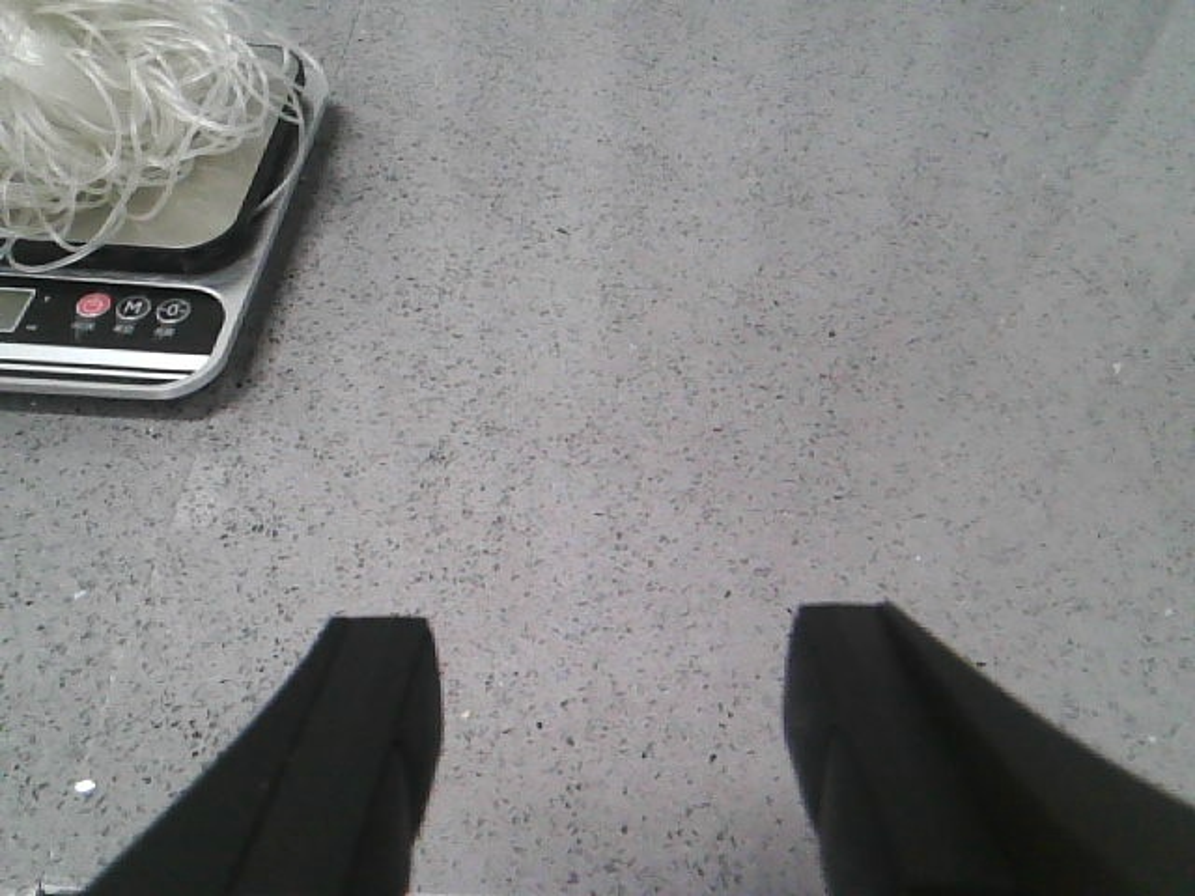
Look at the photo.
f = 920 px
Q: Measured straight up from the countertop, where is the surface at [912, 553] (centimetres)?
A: about 0.0cm
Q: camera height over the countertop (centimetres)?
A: about 27.0cm
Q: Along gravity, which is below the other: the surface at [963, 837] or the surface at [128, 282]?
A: the surface at [128, 282]
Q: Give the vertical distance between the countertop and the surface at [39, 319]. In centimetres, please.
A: about 2.2cm
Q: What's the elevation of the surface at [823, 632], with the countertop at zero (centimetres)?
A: about 17.8cm
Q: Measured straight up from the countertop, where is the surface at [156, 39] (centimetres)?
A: about 7.4cm
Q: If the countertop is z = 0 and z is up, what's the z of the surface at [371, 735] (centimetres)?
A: about 18.5cm
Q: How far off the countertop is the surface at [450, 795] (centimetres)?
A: about 0.0cm
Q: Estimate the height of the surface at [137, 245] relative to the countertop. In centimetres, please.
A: about 3.5cm
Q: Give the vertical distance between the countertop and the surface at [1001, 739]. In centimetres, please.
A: about 19.4cm
